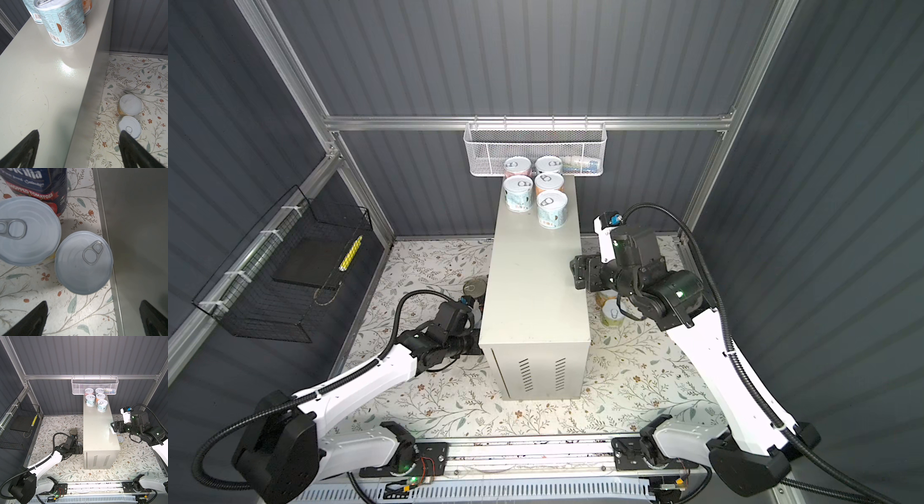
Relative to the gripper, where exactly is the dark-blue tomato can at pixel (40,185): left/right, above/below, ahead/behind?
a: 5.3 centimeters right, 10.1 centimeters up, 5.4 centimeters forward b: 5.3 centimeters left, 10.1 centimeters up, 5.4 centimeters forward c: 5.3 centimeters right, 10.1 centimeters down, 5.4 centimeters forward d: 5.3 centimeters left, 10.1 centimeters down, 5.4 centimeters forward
b
